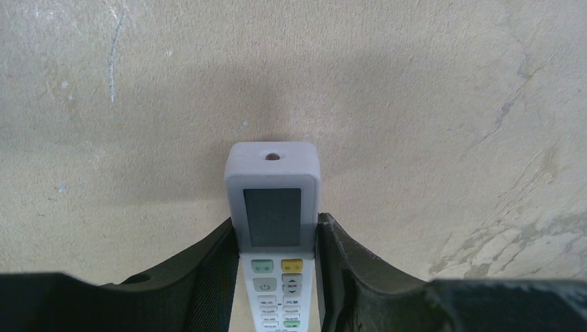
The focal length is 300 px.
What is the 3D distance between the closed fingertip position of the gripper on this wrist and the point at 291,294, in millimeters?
42

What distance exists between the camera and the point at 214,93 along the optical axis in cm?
13.3

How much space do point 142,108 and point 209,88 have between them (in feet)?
0.099

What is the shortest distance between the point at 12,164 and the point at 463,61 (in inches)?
8.59

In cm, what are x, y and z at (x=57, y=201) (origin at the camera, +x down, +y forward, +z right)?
(1.6, 14.3, -11.7)

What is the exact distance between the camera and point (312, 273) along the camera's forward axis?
0.143 m

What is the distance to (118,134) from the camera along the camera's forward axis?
13.3 cm

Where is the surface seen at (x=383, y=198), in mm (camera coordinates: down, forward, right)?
(19, 186, 53)

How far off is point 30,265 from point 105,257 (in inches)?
1.42

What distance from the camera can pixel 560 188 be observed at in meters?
0.219

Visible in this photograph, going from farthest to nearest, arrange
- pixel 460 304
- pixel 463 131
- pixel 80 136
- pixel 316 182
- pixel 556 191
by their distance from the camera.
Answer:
pixel 556 191
pixel 463 131
pixel 80 136
pixel 316 182
pixel 460 304

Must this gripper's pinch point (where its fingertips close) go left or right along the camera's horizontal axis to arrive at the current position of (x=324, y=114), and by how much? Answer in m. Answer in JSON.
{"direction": "right", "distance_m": 0.021}

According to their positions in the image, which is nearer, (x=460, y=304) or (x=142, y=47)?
(x=460, y=304)

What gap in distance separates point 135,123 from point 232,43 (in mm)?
56

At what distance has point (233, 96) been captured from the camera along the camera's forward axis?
13.6 cm

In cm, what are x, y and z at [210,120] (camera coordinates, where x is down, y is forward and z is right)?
(-2.3, 13.9, -4.1)

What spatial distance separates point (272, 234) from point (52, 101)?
0.106 metres

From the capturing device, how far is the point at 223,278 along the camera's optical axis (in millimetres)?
92

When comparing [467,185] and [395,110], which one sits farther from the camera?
[467,185]

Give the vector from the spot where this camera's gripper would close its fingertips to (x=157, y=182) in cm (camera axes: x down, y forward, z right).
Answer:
(-1.7, 0.0, -6.3)

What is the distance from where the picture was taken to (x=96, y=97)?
12.4 cm

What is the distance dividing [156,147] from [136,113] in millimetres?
18

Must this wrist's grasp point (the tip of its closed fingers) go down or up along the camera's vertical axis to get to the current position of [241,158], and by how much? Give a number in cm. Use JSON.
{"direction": "up", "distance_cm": 2.8}

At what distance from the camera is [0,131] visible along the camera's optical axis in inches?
4.83

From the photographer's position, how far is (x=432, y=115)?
0.536 ft

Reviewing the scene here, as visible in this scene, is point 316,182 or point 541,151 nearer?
point 316,182

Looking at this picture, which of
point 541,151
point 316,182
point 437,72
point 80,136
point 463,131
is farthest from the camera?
point 541,151
